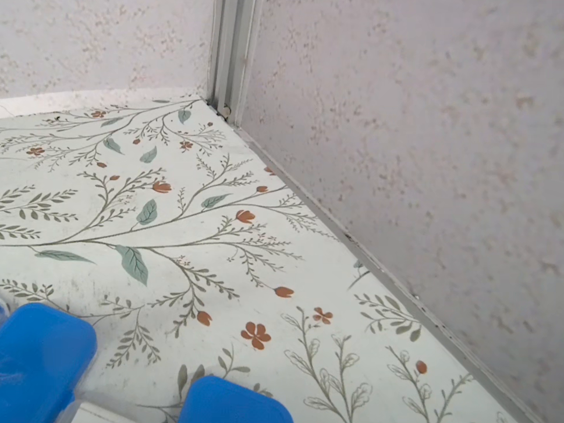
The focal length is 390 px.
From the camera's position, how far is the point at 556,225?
0.27 meters

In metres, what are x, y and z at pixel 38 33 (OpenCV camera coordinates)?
(-0.263, -0.184, 0.386)

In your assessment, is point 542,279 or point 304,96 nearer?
point 542,279

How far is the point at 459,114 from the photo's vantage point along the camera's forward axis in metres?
0.30

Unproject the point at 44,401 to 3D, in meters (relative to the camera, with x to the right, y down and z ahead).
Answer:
(-0.107, 0.082, 0.153)

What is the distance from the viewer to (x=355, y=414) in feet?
0.70

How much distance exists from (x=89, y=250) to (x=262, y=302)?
125mm

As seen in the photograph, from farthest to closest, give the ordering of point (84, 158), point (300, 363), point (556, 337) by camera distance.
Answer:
point (84, 158) → point (556, 337) → point (300, 363)

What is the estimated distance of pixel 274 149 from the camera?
46.8 centimetres

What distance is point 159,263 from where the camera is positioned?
260 millimetres

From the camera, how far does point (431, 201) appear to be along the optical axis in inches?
12.79

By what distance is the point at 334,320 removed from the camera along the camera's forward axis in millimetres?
258

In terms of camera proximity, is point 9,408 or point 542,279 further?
point 542,279

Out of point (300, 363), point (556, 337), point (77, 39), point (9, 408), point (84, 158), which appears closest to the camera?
point (9, 408)

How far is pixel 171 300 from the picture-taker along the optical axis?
238 mm

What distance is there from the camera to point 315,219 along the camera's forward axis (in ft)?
1.09

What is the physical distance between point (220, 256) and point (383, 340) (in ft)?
0.37

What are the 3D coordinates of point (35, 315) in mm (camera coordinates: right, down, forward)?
(-133, 53, 185)

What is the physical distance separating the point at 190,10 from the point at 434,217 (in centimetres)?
34.9

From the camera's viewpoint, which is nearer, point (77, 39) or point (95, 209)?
point (95, 209)

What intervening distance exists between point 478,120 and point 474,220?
0.06 m

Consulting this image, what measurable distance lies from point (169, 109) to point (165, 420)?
0.34 meters

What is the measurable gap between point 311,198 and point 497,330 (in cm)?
18.9
